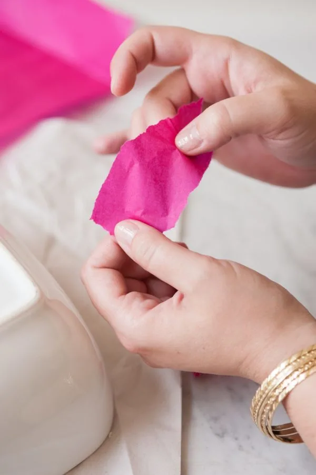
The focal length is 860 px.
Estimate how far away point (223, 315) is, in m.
0.41
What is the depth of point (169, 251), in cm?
41.9
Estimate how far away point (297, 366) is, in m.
0.40
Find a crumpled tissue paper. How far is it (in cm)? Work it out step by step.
Location: (151, 177)
Edges: (108, 230), (201, 100)
Span in pixels = √((201 - 108)² + (230 - 100)²) = 160 px
Physical span ≈ 8.0 cm
Depth = focal length × physical span / span in pixels = 860 × 8.0 / 160 = 43.0 cm
